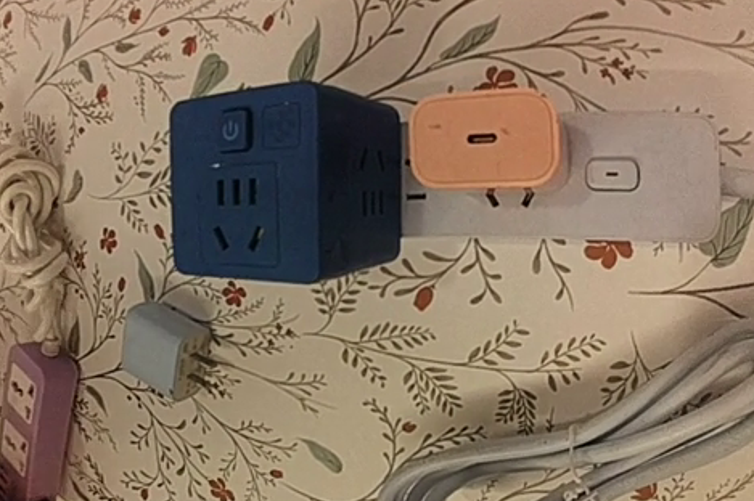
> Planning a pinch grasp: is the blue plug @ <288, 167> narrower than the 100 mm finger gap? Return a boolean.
true
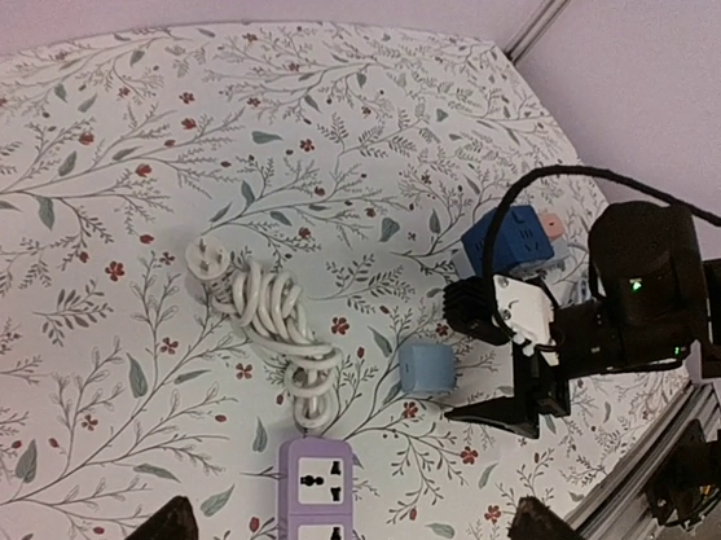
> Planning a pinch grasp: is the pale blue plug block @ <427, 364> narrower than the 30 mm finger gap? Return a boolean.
false
